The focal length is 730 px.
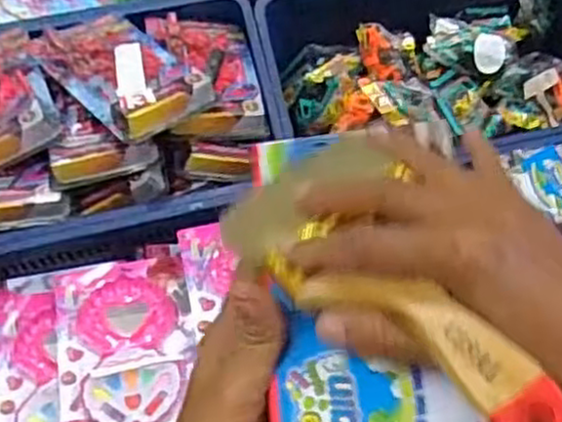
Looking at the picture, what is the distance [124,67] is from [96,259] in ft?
0.985

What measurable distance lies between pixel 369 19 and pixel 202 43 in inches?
13.13

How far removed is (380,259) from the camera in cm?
26.9

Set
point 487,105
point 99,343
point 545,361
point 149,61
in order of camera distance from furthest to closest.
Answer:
point 487,105 → point 149,61 → point 99,343 → point 545,361

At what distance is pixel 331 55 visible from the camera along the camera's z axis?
57.12 inches

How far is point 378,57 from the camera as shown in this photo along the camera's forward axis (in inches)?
56.16

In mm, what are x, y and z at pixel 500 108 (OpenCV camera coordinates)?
(420, -197, 1365)

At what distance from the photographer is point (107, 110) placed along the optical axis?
112.5 cm

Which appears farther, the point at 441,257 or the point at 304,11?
the point at 304,11

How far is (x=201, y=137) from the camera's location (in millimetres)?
1193

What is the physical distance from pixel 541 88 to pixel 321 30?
17.33 inches

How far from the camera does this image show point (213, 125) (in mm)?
1191

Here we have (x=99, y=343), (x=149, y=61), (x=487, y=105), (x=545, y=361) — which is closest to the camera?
(x=545, y=361)

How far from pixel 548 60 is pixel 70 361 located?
3.293ft

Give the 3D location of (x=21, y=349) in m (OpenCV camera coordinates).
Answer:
(-0.359, 0.196, 1.116)

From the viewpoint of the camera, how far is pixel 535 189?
101.9 cm

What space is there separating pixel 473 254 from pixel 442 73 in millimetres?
1254

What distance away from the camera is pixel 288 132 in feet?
4.092

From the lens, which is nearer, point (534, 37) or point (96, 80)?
point (96, 80)

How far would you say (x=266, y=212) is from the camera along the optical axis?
1.072 ft

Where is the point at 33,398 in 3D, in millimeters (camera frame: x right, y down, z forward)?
(-327, 253, 1062)

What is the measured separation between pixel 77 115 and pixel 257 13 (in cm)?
36.2

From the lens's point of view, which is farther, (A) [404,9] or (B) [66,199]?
(A) [404,9]
